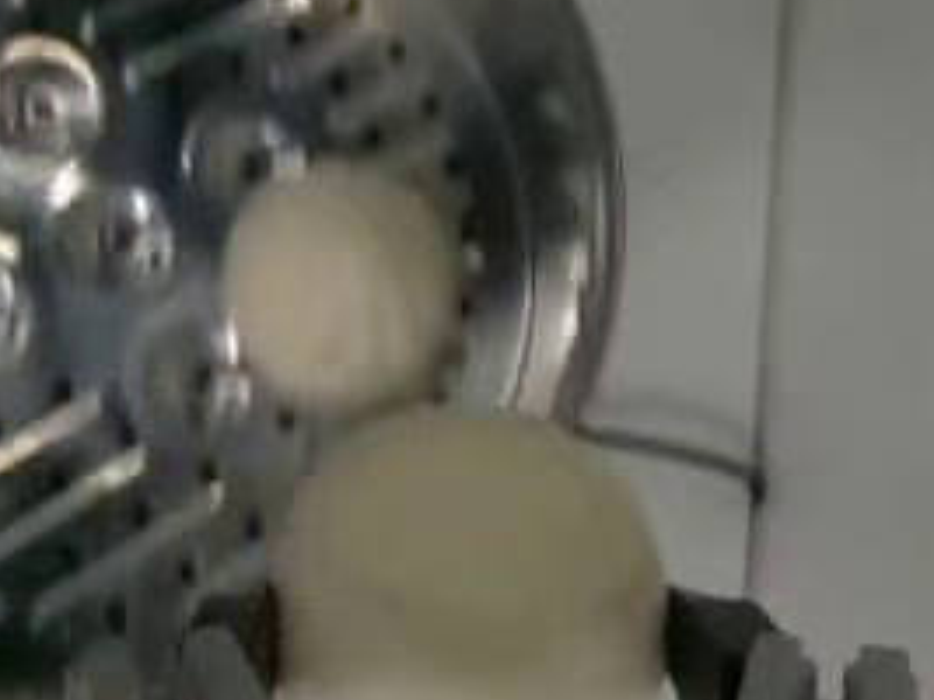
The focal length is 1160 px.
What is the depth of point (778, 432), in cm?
57.7
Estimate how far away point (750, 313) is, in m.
0.594
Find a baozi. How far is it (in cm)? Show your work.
Location: (344, 288)
Endpoints: (342, 162), (342, 418)
Size in pixels = 418 - 162 = 256 px
Physical size ≈ 8.1 cm
Depth = focal length × physical size / size in pixels = 1160 × 8.1 / 256 = 36.7 cm
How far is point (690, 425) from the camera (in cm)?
57.1
